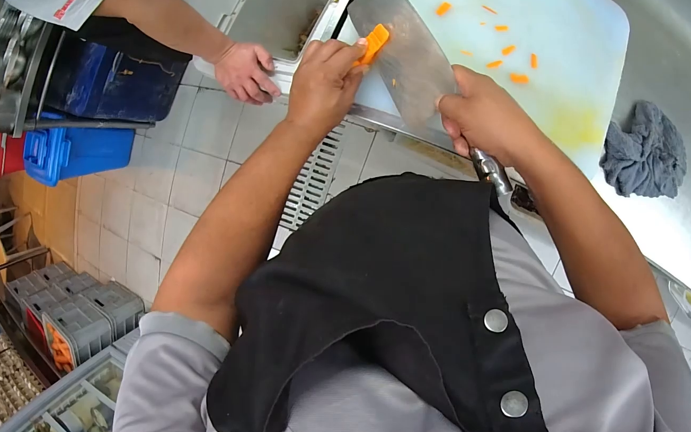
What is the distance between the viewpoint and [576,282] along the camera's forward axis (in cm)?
26.9

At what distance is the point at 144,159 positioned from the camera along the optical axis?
4.596ft

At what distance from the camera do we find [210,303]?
269mm

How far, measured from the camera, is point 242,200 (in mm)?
326

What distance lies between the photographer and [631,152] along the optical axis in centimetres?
32.8

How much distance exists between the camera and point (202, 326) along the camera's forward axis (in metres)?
0.242

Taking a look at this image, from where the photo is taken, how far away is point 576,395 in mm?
122

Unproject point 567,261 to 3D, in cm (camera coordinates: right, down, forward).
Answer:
(22.6, 3.9, 27.7)

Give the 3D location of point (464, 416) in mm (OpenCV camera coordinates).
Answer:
(57, 97, 130)

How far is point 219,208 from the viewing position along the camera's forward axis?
316 millimetres

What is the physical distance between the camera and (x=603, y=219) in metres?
0.236

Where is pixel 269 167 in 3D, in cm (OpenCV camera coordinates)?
(-8.3, -5.5, 35.2)
